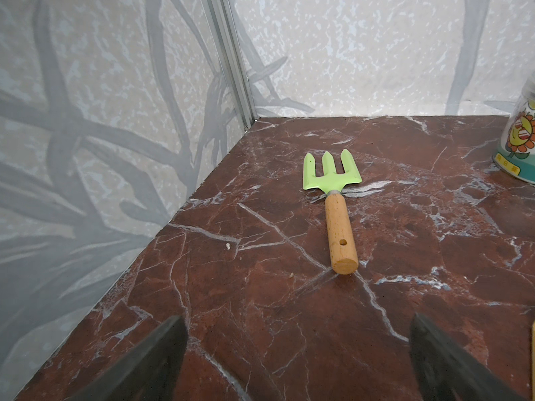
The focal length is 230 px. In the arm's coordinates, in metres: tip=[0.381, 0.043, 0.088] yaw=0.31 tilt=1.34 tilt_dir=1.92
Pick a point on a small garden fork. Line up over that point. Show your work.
Small garden fork: at (336, 209)
Going straight down, the gripper lands at: (313, 381)
Error right in the picture ≈ 0.032 m
Error up in the picture ≈ 0.122 m
Picture right, in the arm's axes = (cos(yaw), sin(yaw)) = (cos(0.31), sin(0.31)) = (0.952, 0.305)
Picture up, in the arm's axes = (-sin(yaw), cos(yaw)) = (-0.305, 0.952)
Move = error right · picture right + error up · picture up = 0.032 · (0.952, 0.305) + 0.122 · (-0.305, 0.952) = (-0.007, 0.126) m
New position = tip + move = (0.381, 0.043) + (-0.007, 0.126) = (0.374, 0.169) m
Length of the move = √((-0.007)² + 0.126²) = 0.126 m
Lined up before moving (within 0.02 m)? 0.126 ≥ 0.02, so no
